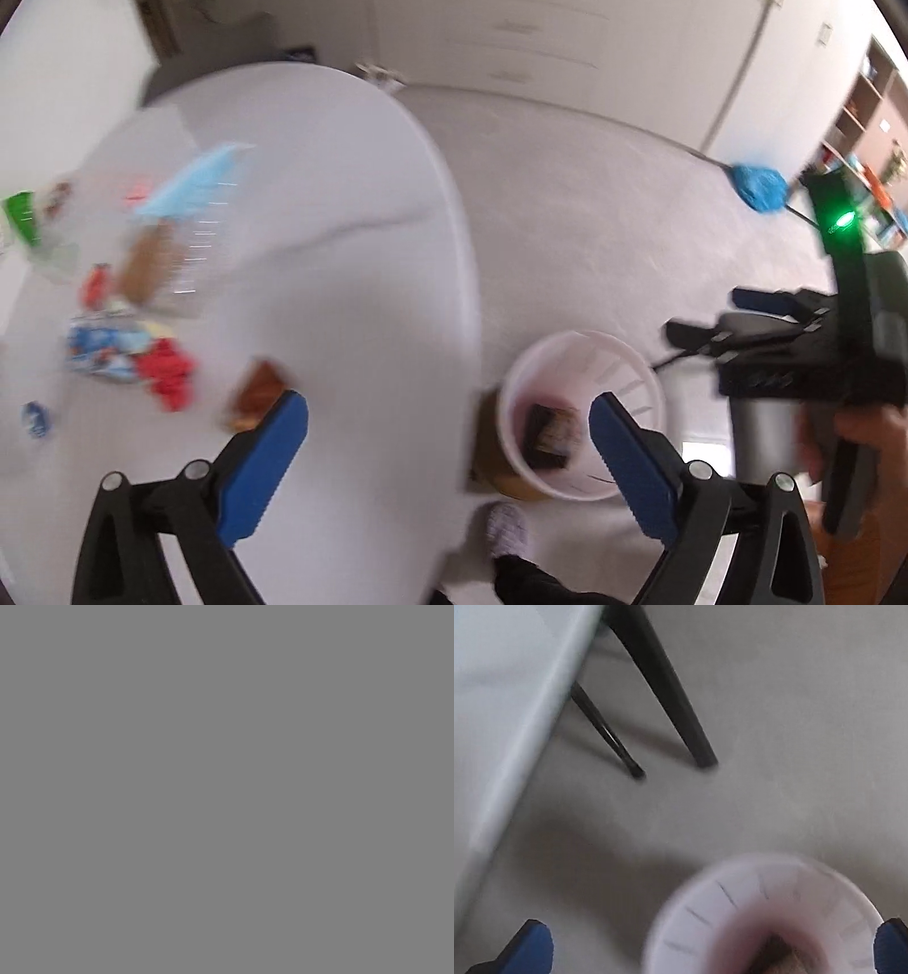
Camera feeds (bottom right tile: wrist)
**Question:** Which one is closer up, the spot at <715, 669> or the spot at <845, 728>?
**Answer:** The spot at <845, 728>

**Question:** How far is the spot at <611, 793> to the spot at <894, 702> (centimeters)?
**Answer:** 86.3 centimetres

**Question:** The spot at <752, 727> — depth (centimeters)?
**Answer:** 107.6 centimetres

